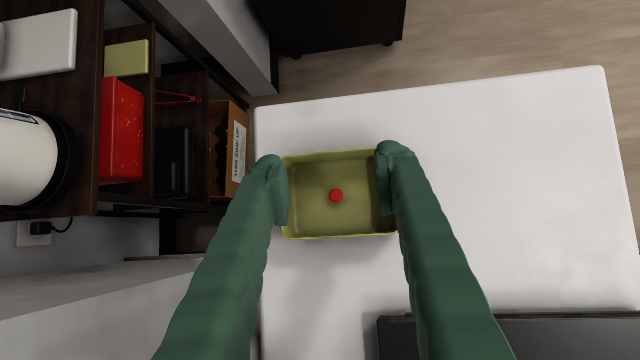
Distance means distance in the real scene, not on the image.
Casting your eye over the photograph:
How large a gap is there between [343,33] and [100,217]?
1.00 meters

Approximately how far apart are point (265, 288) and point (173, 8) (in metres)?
0.79

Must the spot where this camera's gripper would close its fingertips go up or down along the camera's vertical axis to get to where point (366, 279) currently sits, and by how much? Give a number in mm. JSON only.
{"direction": "down", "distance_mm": 100}

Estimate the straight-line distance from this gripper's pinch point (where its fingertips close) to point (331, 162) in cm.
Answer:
11.4

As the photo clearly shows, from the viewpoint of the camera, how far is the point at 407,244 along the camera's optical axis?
0.408 feet

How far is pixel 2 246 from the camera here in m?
0.75

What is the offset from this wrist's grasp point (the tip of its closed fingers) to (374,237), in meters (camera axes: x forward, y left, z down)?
(0.099, -0.047, 0.059)

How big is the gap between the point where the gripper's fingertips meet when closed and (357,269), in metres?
0.14

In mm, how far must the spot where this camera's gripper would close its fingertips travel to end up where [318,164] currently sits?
117

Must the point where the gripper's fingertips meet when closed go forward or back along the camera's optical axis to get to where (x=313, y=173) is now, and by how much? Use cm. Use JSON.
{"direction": "forward", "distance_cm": 11.6}

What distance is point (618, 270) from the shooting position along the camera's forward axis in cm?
29.3

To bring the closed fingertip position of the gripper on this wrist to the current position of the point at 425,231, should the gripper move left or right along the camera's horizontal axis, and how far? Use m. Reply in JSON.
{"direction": "right", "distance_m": 0.031}

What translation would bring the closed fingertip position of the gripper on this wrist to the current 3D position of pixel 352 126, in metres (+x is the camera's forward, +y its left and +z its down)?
(0.118, -0.027, -0.055)

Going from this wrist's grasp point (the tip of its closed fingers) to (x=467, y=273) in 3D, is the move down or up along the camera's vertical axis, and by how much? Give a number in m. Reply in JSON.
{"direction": "down", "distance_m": 0.029}

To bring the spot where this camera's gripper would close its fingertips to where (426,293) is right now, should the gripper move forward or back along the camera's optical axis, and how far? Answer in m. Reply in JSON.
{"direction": "back", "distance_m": 0.141}

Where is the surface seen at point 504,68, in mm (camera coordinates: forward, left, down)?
(1238, -685, -414)

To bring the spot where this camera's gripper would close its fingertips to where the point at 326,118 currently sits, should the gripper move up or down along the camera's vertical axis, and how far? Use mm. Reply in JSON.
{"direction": "up", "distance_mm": 64}

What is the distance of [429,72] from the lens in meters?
1.28

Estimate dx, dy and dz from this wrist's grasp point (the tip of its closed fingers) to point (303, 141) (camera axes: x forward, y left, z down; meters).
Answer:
(0.125, 0.025, -0.040)

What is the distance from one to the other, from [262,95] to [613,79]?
4.225 ft
